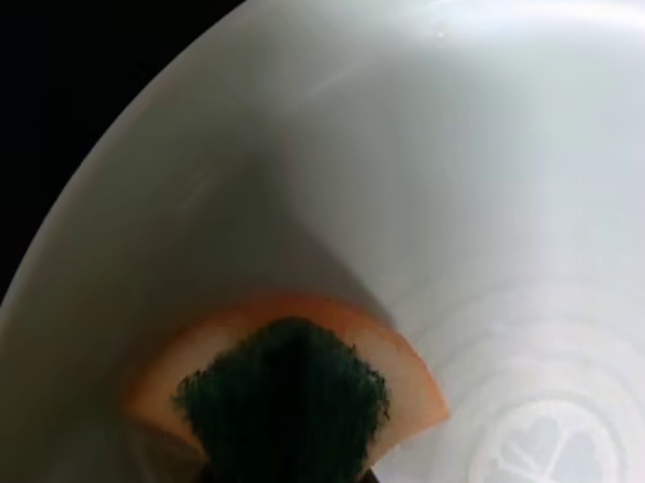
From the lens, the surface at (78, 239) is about 8cm away.
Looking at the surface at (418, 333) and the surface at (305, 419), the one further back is the surface at (418, 333).
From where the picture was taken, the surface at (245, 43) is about 8cm away.
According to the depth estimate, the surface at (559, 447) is 11cm from the camera.
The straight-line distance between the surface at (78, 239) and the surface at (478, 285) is 6cm.
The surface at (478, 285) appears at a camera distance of 10cm.
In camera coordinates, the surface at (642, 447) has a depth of 11cm.
